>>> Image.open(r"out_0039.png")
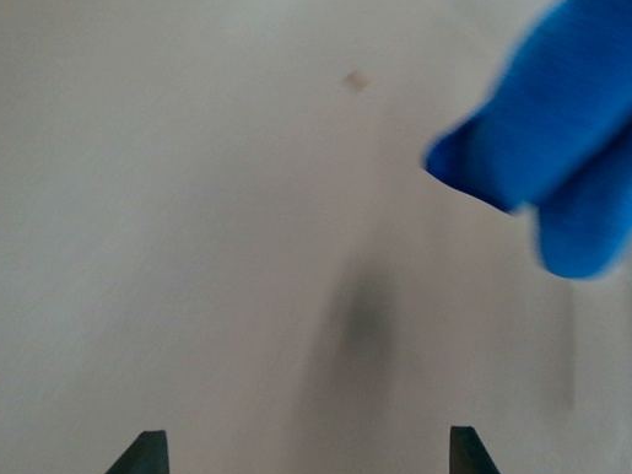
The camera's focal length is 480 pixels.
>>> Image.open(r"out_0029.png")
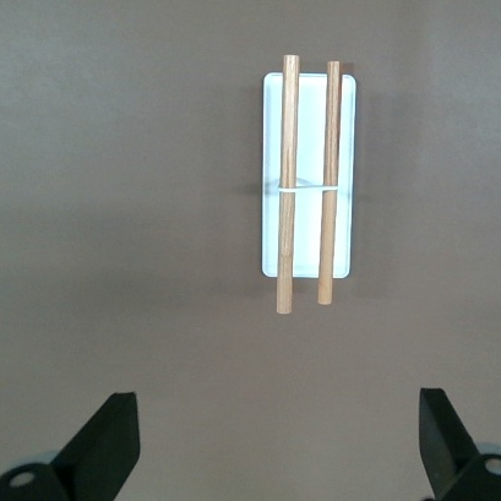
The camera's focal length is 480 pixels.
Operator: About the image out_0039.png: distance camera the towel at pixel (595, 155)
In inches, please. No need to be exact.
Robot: 11 inches
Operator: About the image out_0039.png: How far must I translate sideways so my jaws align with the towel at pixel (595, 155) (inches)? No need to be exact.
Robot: right by 6 inches
